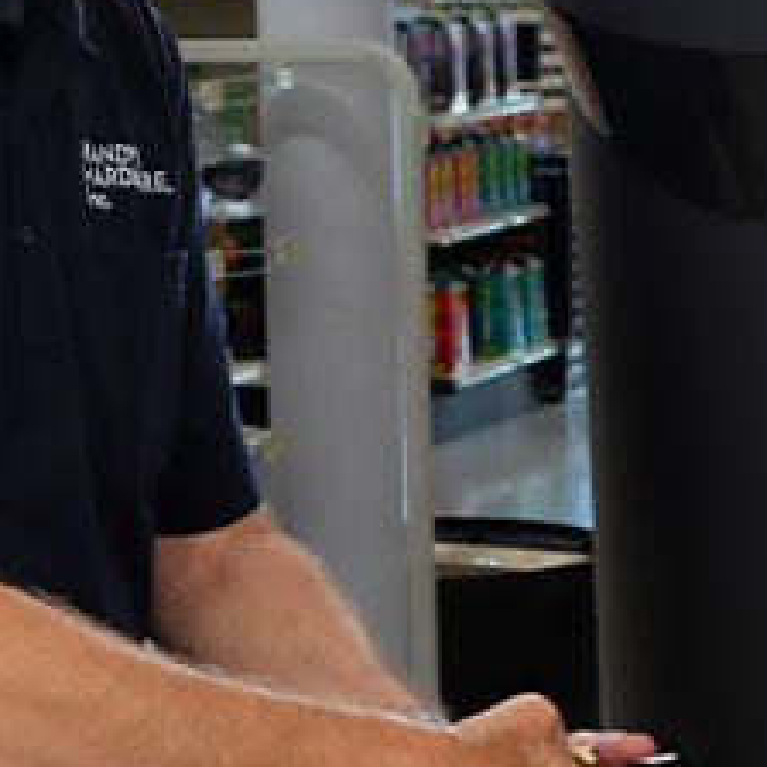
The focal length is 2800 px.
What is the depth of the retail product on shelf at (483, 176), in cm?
811.3
